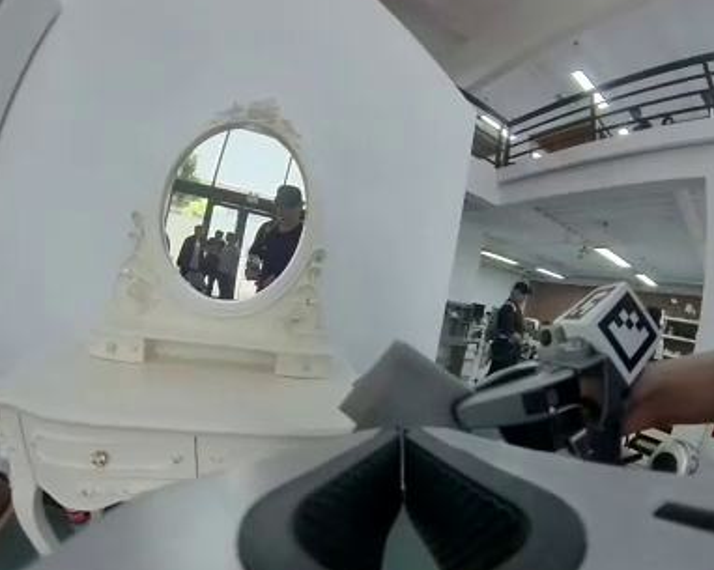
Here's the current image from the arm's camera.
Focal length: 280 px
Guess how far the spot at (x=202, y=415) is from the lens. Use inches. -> 22.4 inches, roughly.
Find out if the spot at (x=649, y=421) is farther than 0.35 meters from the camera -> no
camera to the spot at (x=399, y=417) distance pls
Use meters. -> It's roughly 0.223 meters from the lens.
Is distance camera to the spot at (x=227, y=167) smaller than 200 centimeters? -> yes
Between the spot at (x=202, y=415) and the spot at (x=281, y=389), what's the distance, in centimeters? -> It comes to 25.0 centimeters.
